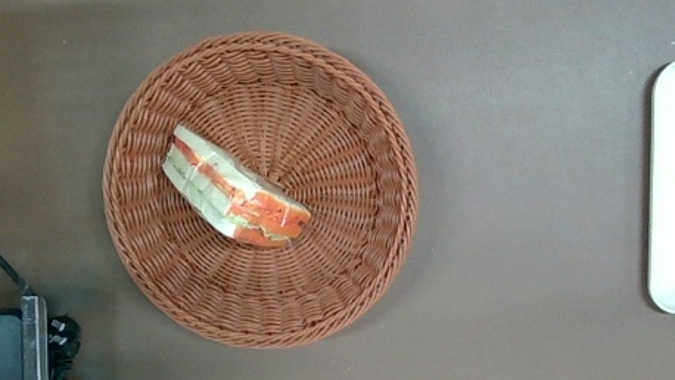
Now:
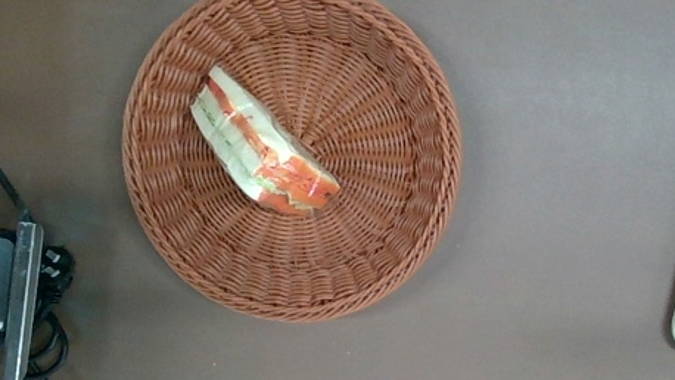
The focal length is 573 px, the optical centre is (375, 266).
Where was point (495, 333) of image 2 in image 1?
[483, 326]
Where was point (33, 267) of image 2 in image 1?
[40, 337]
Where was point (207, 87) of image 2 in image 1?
[174, 145]
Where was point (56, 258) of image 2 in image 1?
[62, 326]
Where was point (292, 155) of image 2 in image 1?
[257, 191]
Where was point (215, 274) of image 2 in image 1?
[210, 315]
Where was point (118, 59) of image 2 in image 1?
[90, 135]
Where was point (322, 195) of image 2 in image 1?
[294, 224]
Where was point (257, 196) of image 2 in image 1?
[232, 233]
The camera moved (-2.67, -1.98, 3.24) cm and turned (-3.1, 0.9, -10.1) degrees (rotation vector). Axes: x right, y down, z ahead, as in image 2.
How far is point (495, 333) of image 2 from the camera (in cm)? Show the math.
Same point in image 1: (483, 326)
Lens distortion: small
With the camera's turn undone = (483, 326) rotated by (3.1, -0.9, 10.1) degrees = (464, 312)
Shift in x = 464 - 495 = -31 px
Pixels from centre = 464 - 375 = 89 px
Depth = (focal length * move right - pixels from centre * move ahead) / shift = (573 * (-2.67) - 89 * 3.24) / (-31) = (-1529.91 - 288.36) / (-31) = -1818.27 / (-31) = 58.7 cm
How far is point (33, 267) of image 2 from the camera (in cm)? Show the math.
Same point in image 1: (40, 337)
Lens distortion: small
With the camera's turn undone = (40, 337) rotated by (3.1, -0.9, 10.1) degrees = (24, 245)
Shift in y = 245 - 267 = -22 px
Pixels from centre = 245 - 266 = -21 px
Depth = (focal length * move down - pixels from centre * move ahead) / shift = (573 * (-1.98) - (-21) * 3.24) / (-22) = (-1134.54 - (-68.04)) / (-22) = -1066.5 / (-22) = 48.5 cm
